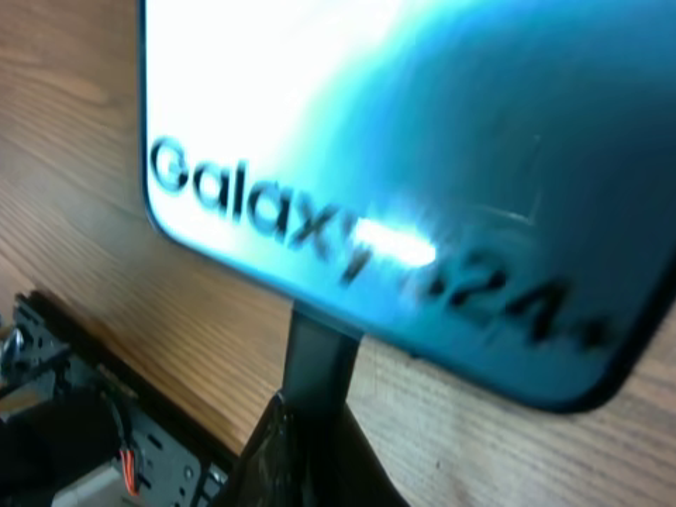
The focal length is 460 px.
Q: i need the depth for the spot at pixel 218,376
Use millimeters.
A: 330 mm
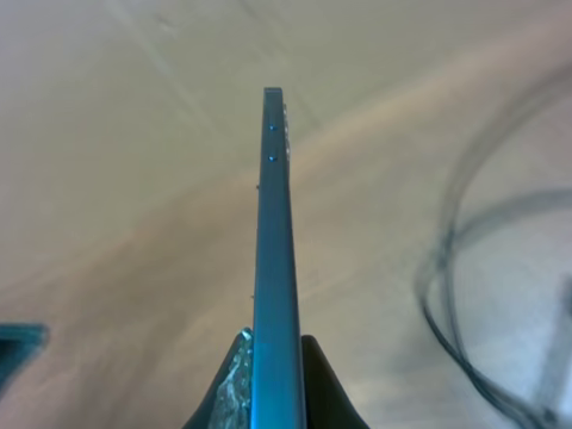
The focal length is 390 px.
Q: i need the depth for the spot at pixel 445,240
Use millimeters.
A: 357 mm
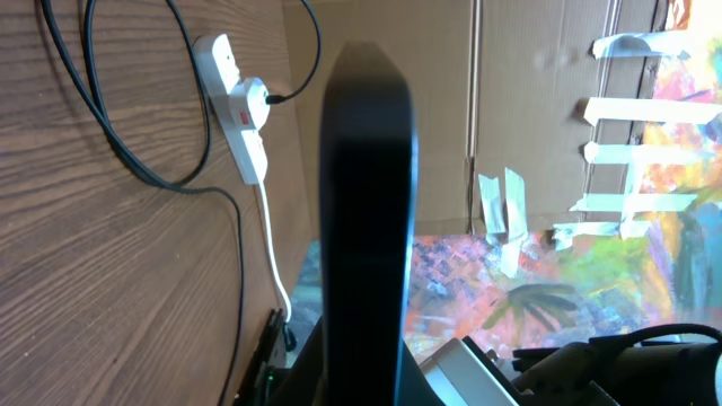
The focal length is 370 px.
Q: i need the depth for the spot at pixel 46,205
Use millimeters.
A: 217 mm
